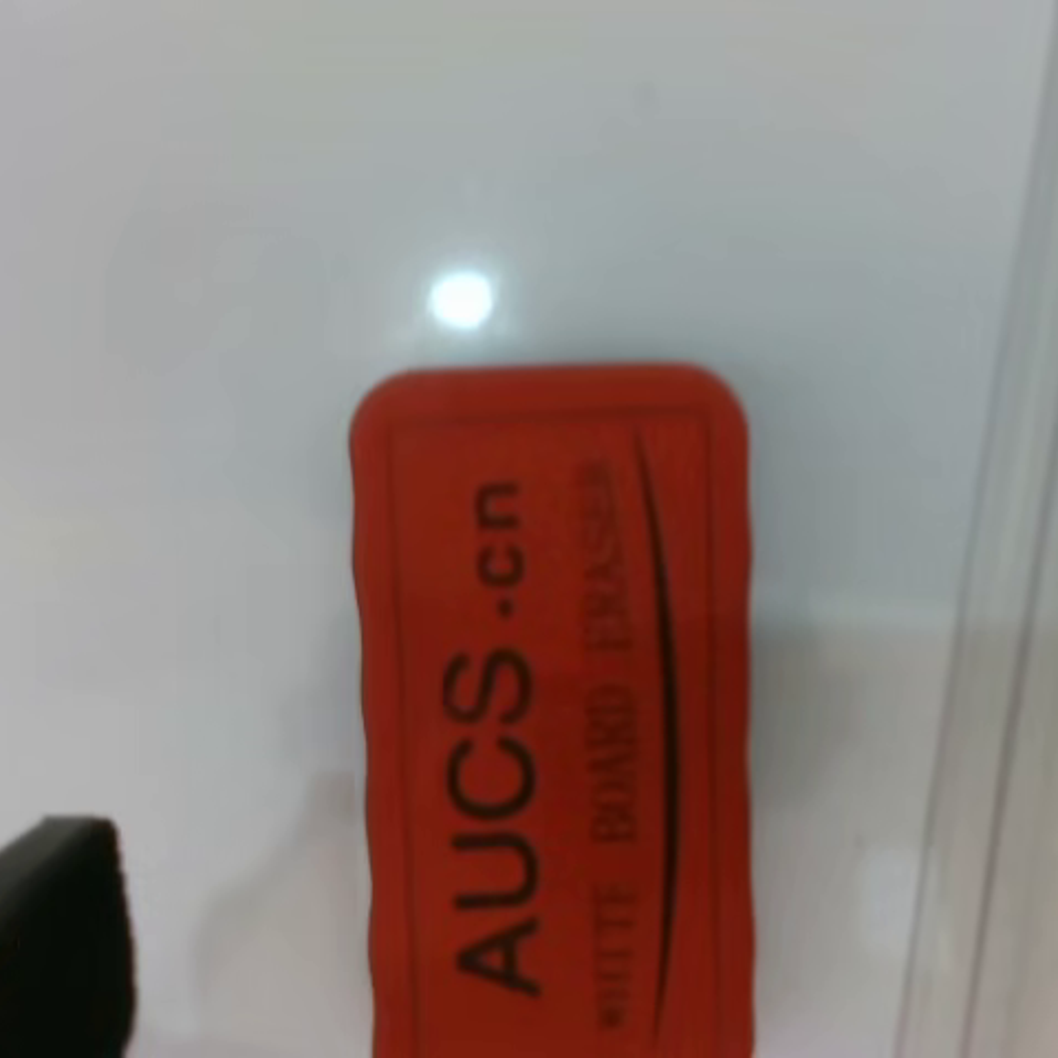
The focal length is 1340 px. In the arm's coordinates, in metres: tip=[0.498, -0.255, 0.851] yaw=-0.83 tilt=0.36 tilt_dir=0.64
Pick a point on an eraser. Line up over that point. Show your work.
Eraser: pixel (552, 527)
Spot straight below the gripper: (565, 708)
Gap right in the image ≈ -0.002 m
Gap up in the image ≈ 0.028 m
Image right, in the arm's axes = (cos(yaw), sin(yaw)) = (cos(-0.83), sin(-0.83)) = (0.675, -0.738)
Image up, in the arm's axes = (-sin(yaw), cos(yaw)) = (0.738, 0.675)
Move = gap right × image right + gap up × image up = -0.002 × (0.675, -0.738) + 0.028 × (0.738, 0.675) = (0.019, 0.020) m
Target = tip + move = (0.498, -0.255) + (0.019, 0.020) = (0.517, -0.235) m
Distance to move = √(0.019² + 0.020²) = 0.028 m
Lined up before moving (within 0.02 m)? 0.028 ≥ 0.02, so no
